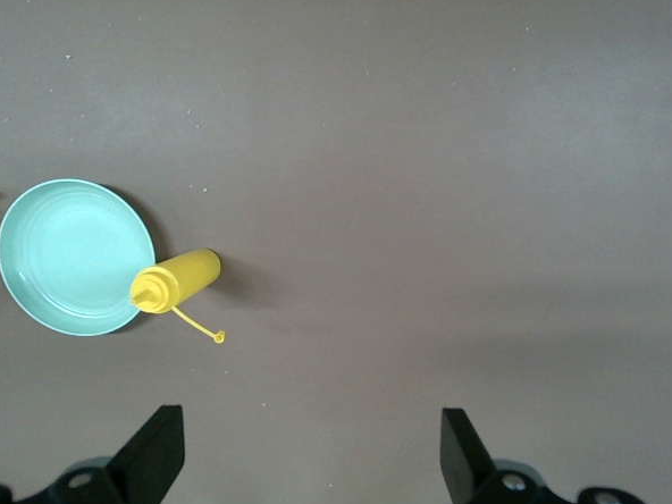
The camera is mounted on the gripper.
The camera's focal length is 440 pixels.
the camera and pixel x=233, y=133 less than 400 mm apart?
no
Report the depth value at pixel x=403, y=75.
519 mm
Which one is farther, camera-wise: pixel x=161, y=59 or pixel x=21, y=468?
pixel x=21, y=468
Is the separation between pixel x=579, y=110 and the camera under 220 mm?
no
Depth to pixel x=136, y=49, please.
529 mm
